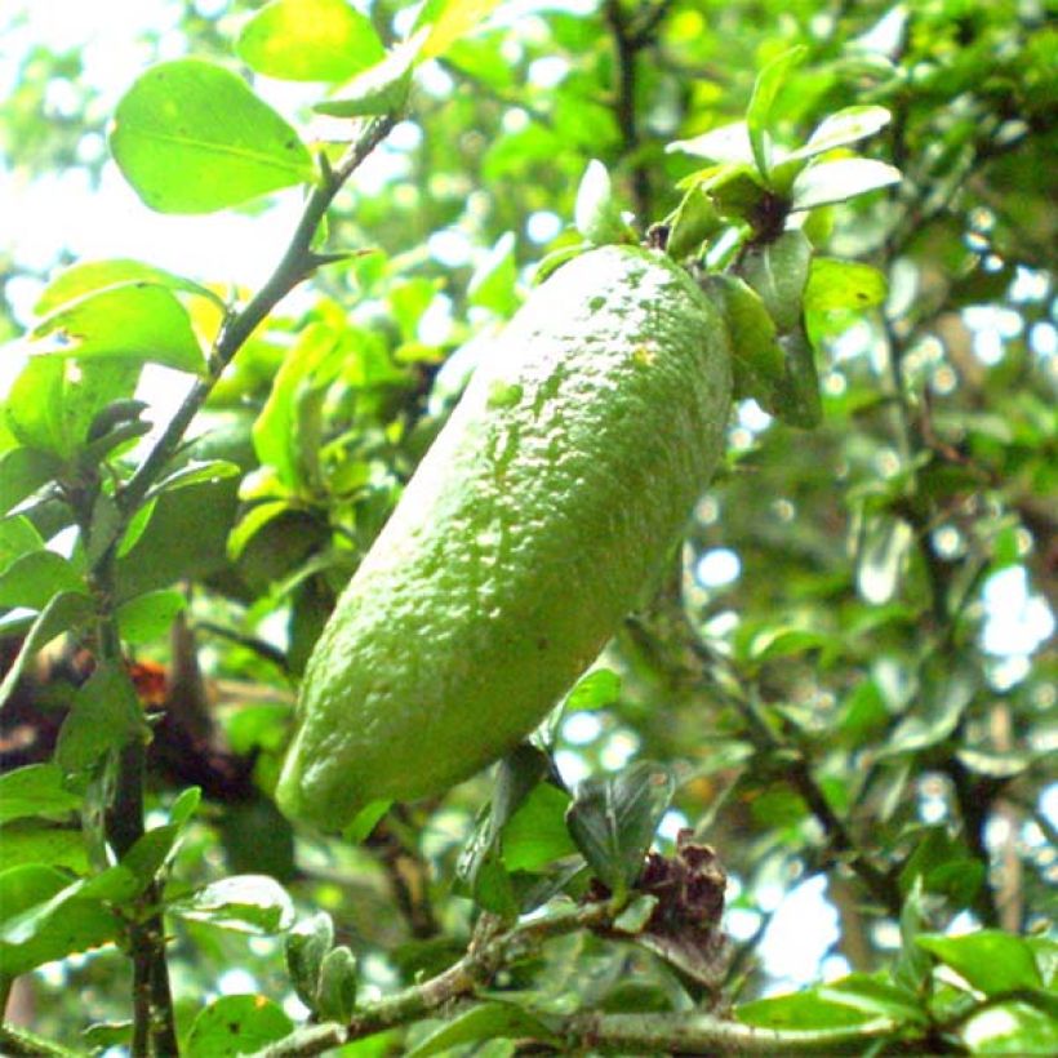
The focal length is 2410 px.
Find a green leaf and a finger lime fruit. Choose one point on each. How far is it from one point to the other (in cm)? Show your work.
Green leaf: pixel (203, 139), depth ~ 28.6 cm
Finger lime fruit: pixel (519, 536), depth ~ 25.5 cm
Difference across the image ~ 6.0 cm
Depth difference = 28.6 - 25.5 = 3.1 cm
Straight-line distance = sqrt(difference across the image**2 + depth difference**2) = sqrt(6.0**2 + 3.1**2) = 6.8 cm
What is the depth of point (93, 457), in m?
0.293
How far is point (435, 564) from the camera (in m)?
0.256
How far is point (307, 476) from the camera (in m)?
0.368
